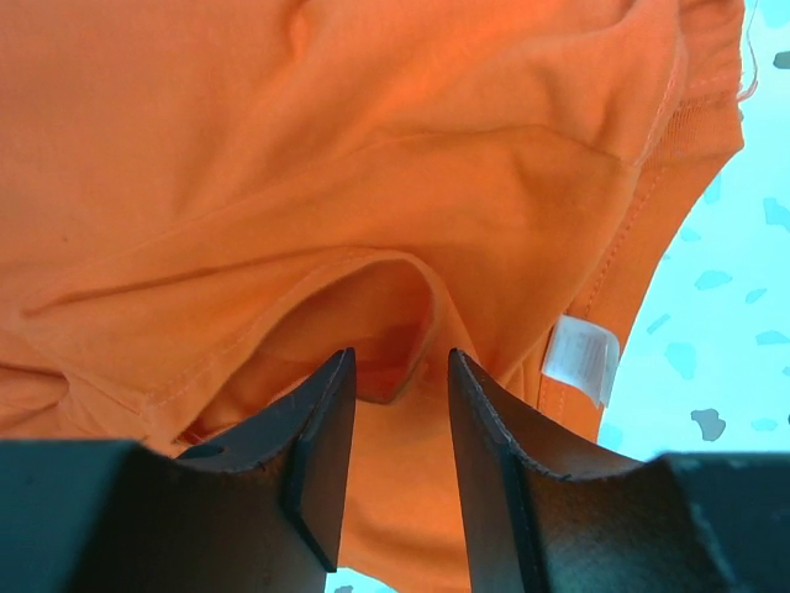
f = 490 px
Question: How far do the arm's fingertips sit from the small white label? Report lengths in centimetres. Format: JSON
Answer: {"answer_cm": 7.3}

